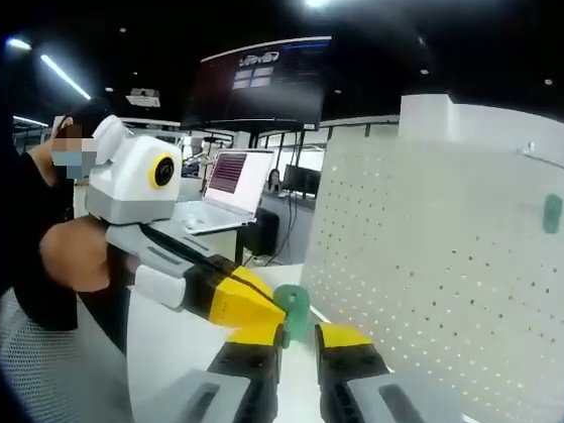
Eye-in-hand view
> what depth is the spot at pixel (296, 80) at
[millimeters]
563 millimeters
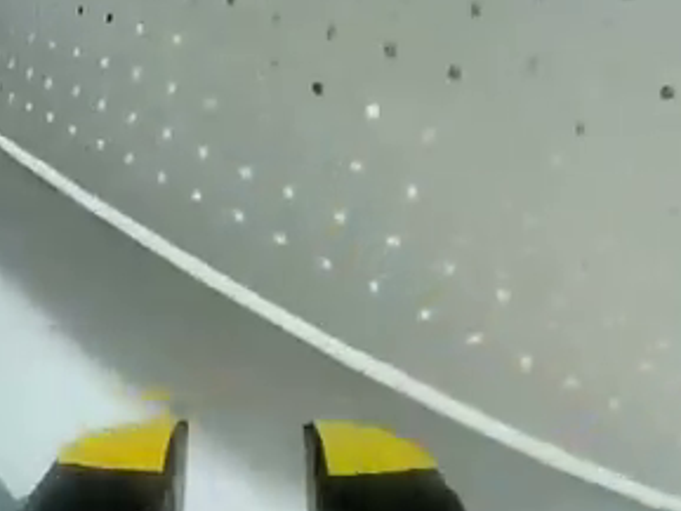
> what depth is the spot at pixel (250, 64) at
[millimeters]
201 millimeters
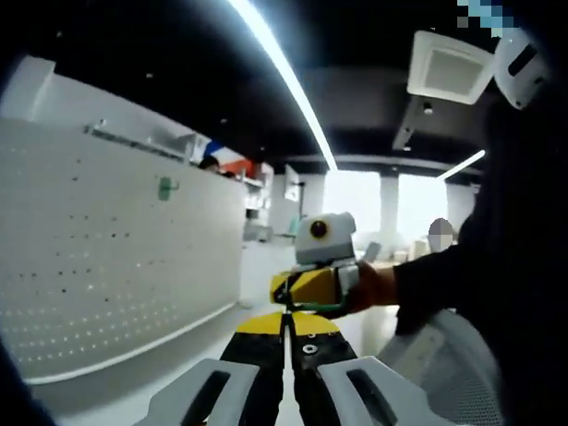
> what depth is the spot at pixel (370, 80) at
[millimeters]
2035 millimeters
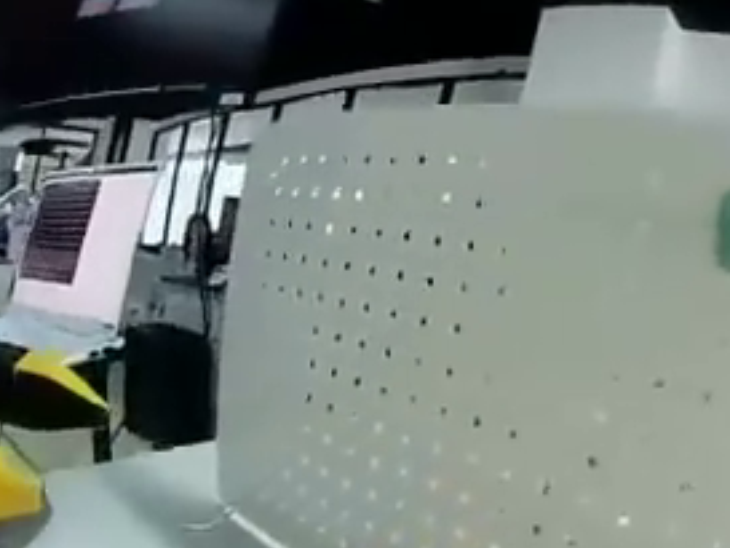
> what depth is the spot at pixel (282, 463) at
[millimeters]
453 millimeters
